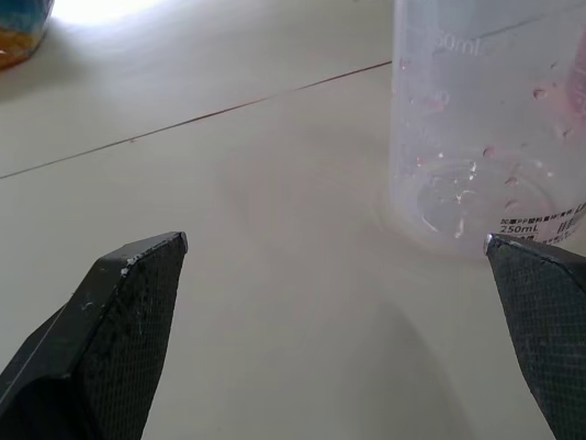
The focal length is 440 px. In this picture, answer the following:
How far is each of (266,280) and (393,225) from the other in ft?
0.177

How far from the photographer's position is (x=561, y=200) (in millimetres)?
131

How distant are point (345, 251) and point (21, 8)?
32.2 cm

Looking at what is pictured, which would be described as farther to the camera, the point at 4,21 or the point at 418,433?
the point at 4,21

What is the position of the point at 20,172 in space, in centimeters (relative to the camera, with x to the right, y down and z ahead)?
(-14.3, -2.5, 22.4)

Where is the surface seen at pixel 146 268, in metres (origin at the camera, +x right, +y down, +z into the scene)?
(-0.026, 0.009, 0.078)

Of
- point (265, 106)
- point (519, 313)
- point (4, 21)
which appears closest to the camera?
point (519, 313)

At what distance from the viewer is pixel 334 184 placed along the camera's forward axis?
187mm

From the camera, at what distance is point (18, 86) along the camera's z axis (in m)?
0.310

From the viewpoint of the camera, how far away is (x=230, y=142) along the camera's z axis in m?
0.222

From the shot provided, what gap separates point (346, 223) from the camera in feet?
0.557

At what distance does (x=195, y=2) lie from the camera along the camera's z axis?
0.395 metres

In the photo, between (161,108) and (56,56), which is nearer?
(161,108)

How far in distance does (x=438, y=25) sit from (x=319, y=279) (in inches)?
3.39

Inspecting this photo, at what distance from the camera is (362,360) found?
12.5cm

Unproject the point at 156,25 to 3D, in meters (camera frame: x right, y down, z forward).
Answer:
(-0.116, -0.166, 0.364)

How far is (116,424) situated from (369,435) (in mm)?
69

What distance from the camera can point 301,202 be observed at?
18.1 cm

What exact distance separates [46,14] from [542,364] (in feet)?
1.341

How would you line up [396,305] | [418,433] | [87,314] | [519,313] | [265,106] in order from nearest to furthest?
1. [87,314]
2. [519,313]
3. [418,433]
4. [396,305]
5. [265,106]

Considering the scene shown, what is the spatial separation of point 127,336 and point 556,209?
0.416 feet

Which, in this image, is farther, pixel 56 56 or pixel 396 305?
pixel 56 56

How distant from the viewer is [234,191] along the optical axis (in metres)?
0.191
